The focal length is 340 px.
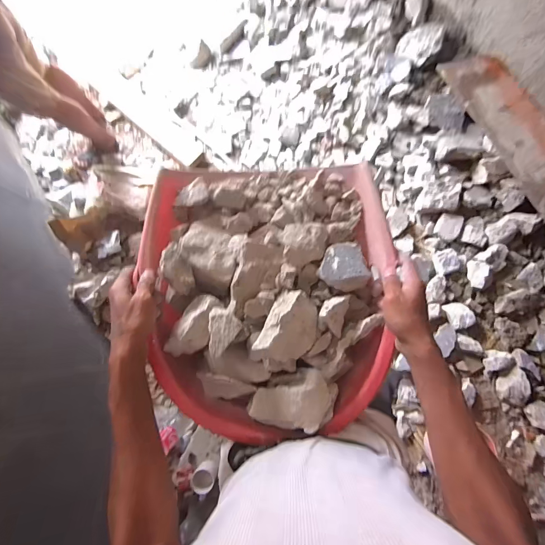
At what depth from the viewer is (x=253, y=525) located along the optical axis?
287mm

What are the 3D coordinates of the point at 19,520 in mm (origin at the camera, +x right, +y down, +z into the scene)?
(-695, 682, 898)

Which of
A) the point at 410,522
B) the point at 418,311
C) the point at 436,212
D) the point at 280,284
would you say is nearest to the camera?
the point at 410,522

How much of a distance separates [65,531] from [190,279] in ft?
3.478

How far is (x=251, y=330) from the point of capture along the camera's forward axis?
1.735ft

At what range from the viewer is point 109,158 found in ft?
5.518

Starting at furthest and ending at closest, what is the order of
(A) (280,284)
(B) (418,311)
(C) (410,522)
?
1. (A) (280,284)
2. (B) (418,311)
3. (C) (410,522)

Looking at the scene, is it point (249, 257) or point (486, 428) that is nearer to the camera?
point (249, 257)

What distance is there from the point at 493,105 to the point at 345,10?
885 millimetres

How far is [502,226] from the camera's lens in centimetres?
143.7

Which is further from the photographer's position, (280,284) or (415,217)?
(415,217)

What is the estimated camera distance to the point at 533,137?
4.858 feet

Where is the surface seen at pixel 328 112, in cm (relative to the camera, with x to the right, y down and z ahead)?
(27.6, -78.2, 168.1)

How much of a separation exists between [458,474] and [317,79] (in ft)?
5.905

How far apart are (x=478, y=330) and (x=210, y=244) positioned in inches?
53.75

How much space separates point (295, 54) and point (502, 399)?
1.861 m

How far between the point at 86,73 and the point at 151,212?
178.6 cm

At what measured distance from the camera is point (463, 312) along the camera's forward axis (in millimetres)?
1402

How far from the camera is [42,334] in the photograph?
0.998m

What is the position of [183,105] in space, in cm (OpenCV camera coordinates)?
(-46.3, -86.6, 177.5)

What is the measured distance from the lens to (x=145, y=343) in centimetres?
44.2

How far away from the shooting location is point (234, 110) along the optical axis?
5.754ft
